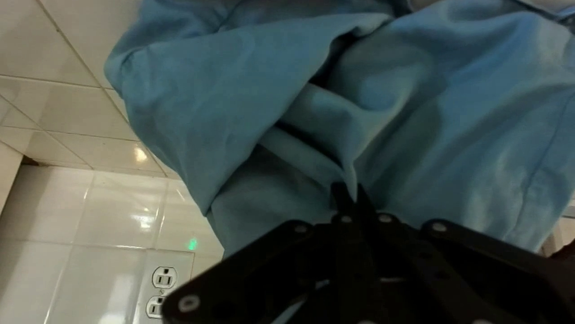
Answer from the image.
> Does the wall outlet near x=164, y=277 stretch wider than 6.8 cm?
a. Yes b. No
b
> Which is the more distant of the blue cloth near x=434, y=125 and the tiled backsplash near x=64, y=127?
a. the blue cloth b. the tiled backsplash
b
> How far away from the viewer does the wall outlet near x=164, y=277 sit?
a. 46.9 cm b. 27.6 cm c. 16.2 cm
a
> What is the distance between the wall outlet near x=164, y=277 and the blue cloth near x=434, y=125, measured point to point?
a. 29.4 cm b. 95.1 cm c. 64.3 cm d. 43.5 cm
d
